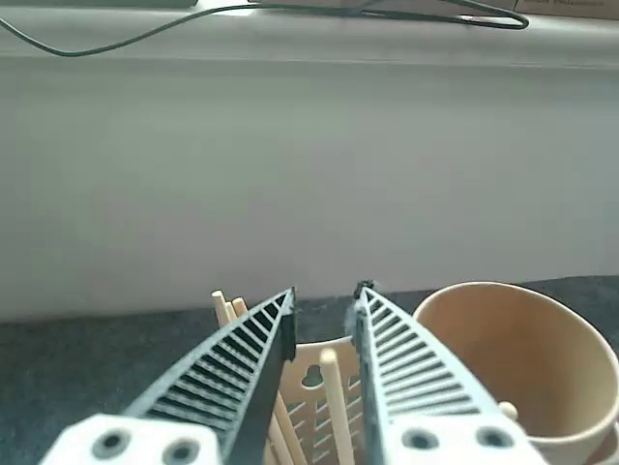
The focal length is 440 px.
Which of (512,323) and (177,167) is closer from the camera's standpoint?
(512,323)

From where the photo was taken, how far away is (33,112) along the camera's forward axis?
1.042 ft

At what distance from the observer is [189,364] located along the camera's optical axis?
0.097 metres

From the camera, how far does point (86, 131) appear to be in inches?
13.02

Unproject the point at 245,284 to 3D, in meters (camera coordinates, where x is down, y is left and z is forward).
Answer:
(0.052, 0.063, 0.433)

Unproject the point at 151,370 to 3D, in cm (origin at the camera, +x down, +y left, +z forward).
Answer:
(11.9, 13.5, 37.6)

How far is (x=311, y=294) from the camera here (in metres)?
0.455

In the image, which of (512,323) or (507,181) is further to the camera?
(507,181)

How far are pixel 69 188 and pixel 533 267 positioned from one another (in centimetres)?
46.5

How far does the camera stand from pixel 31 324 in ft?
1.364

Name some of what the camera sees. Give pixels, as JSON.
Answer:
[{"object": "chopstick", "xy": [336, 401]}]

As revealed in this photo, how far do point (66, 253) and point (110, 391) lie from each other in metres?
0.126

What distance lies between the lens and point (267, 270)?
0.429m

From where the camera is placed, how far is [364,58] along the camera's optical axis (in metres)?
0.307

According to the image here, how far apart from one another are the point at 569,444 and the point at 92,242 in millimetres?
370

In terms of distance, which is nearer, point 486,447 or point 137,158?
point 486,447

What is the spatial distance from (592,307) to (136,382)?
454 mm

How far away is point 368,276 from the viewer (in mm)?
453
